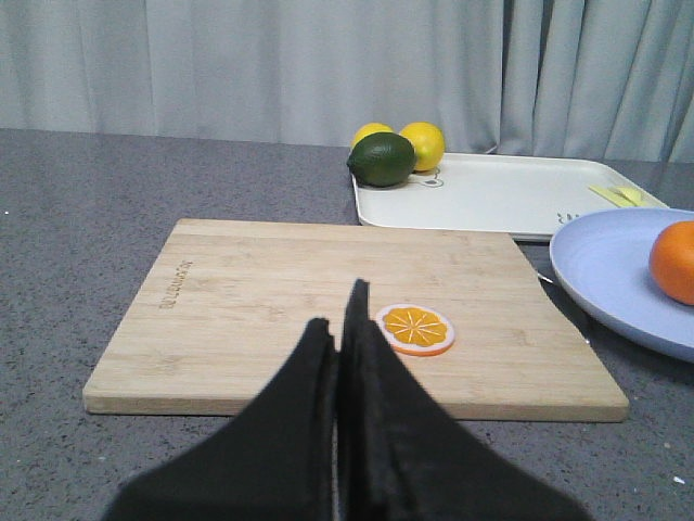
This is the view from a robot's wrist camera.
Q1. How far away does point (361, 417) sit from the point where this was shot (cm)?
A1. 8.6

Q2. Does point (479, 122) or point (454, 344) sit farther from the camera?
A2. point (479, 122)

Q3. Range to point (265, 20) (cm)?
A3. 75.3

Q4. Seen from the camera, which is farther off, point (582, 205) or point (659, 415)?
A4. point (582, 205)

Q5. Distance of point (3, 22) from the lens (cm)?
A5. 74.3

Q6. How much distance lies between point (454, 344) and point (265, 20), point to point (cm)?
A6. 57.1

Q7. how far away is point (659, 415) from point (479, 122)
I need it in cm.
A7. 56.7

